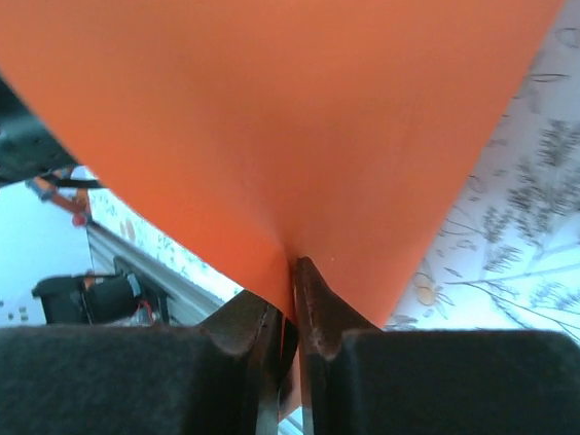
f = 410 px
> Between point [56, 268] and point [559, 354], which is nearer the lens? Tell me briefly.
That would be point [559, 354].
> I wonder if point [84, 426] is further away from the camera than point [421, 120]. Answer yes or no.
no
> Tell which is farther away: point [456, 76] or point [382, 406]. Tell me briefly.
point [456, 76]
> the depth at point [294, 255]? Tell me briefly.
About 14.4 centimetres from the camera.
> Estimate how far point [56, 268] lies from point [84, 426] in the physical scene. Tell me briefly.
approx 91.5 centimetres
